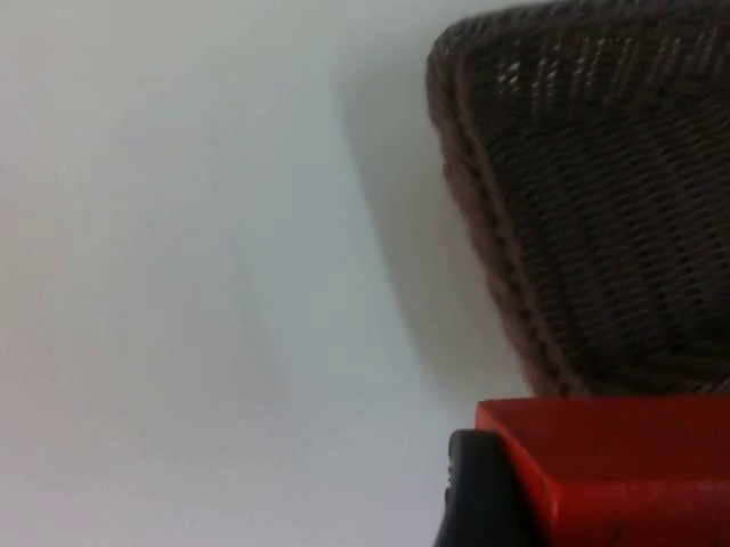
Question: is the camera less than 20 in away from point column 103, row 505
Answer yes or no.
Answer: Yes

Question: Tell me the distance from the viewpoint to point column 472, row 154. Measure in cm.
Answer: Somewhere near 28.6 cm.

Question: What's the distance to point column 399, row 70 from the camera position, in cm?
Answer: Roughly 37.5 cm from the viewpoint.

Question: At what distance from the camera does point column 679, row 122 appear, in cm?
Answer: About 37.9 cm from the camera.

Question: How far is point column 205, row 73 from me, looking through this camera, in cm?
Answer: Roughly 35.3 cm.

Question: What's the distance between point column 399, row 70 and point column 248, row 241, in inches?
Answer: 5.0 in

